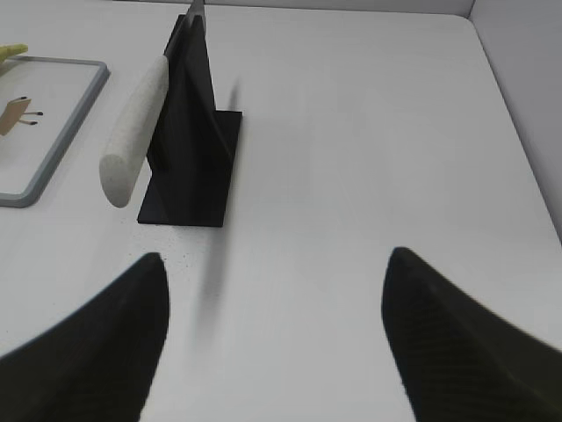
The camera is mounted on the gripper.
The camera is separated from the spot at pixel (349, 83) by 0.53 m.
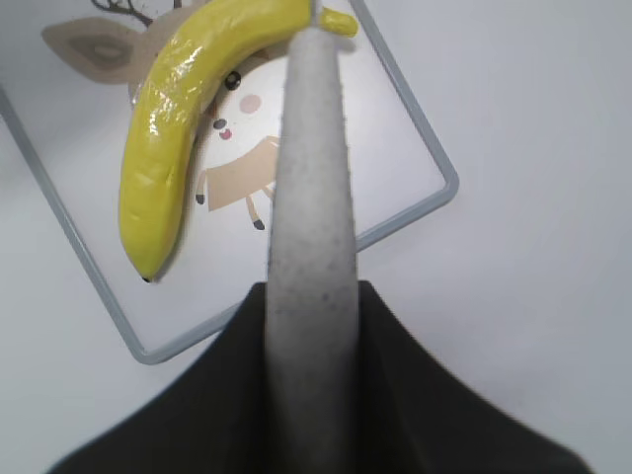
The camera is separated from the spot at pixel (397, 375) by 0.08 m.
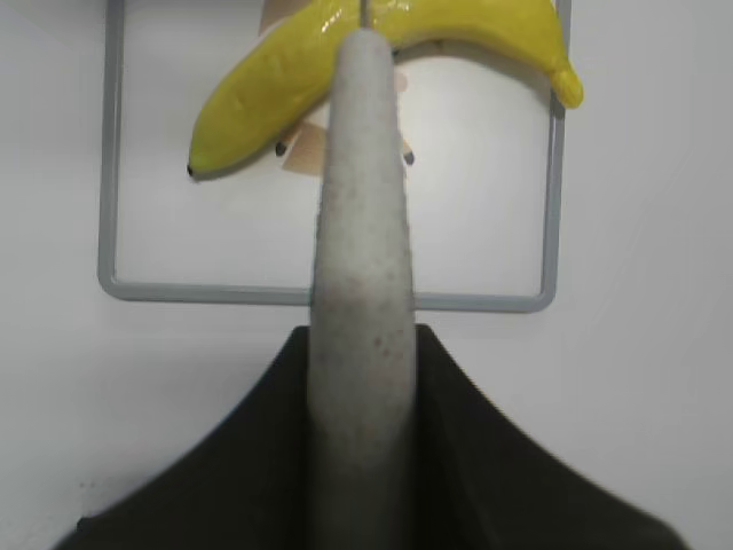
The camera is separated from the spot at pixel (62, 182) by 0.27 m.
